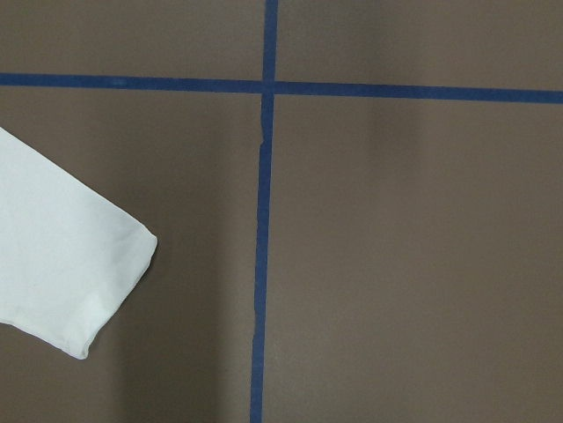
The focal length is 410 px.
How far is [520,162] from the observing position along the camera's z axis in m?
0.33

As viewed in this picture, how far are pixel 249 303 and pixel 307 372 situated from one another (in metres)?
0.07

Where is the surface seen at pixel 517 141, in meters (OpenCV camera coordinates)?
(0.189, -0.055, 0.326)

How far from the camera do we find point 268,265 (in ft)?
1.10

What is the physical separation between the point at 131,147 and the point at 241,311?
6.34 inches

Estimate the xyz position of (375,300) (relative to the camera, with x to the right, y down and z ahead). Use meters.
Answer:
(0.076, 0.074, 0.335)

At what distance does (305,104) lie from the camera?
32.6cm

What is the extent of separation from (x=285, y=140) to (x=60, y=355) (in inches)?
10.23

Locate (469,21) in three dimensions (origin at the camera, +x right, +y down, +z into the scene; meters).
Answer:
(0.148, -0.149, 0.321)

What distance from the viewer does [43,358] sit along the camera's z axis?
0.34 metres

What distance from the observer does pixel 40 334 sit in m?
0.34

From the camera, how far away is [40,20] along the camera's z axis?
0.33 meters

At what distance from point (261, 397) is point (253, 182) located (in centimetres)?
17.9

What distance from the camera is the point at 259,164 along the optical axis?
1.080 ft

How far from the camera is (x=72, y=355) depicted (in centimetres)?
33.7

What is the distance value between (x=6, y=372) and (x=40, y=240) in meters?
0.12

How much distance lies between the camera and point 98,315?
33.6 cm

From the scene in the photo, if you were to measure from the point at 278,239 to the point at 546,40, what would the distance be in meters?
0.27
